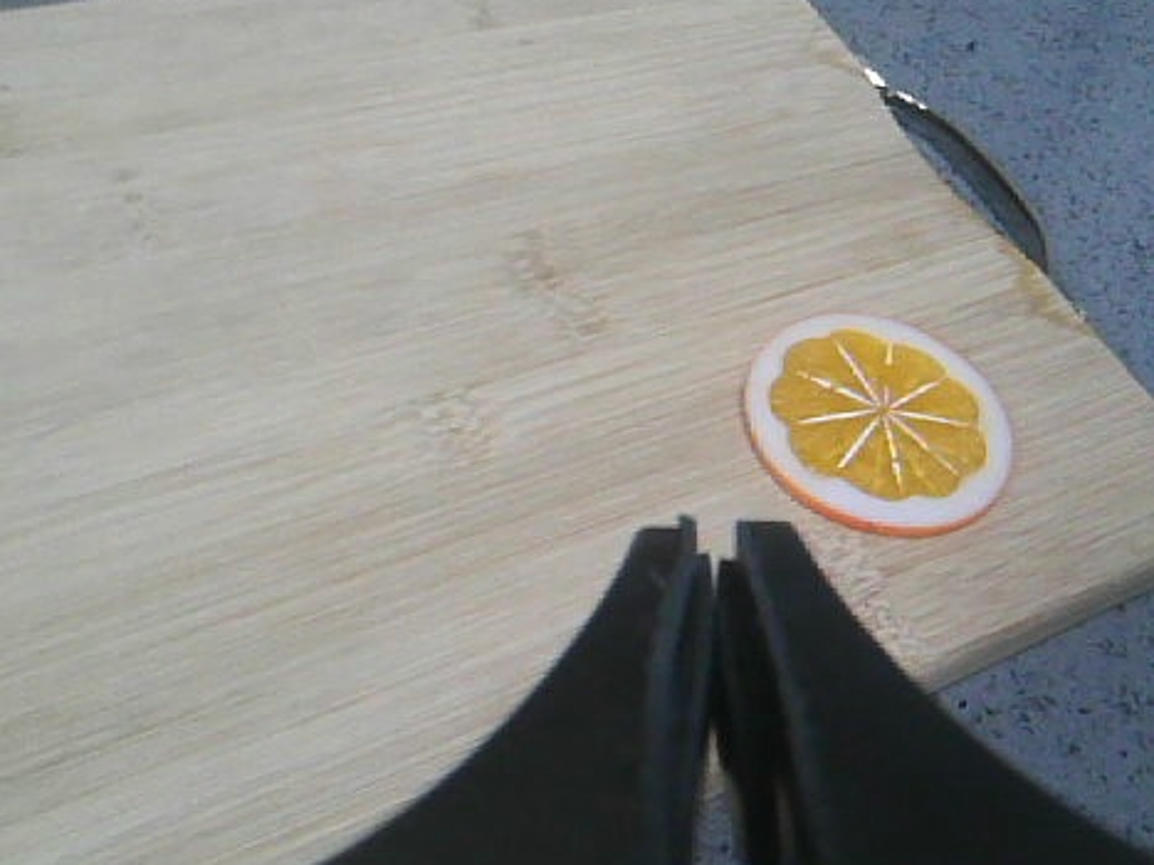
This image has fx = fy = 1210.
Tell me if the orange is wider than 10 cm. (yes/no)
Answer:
no
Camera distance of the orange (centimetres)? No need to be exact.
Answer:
26 cm
